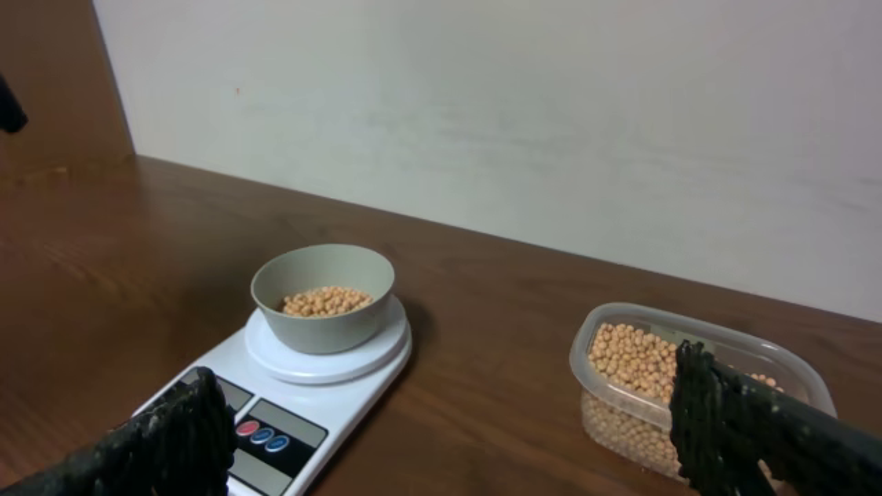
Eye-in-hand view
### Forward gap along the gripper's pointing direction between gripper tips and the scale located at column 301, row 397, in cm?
19.2 centimetres

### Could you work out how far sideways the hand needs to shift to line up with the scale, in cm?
10.6 centimetres to the left

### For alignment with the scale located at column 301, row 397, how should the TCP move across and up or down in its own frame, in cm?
10.6 centimetres to the left / 17.9 centimetres down

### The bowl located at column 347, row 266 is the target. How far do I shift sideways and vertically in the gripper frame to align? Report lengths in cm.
8.8 centimetres to the left / 12.8 centimetres down

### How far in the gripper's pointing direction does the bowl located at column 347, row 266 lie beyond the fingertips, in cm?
31.6 centimetres

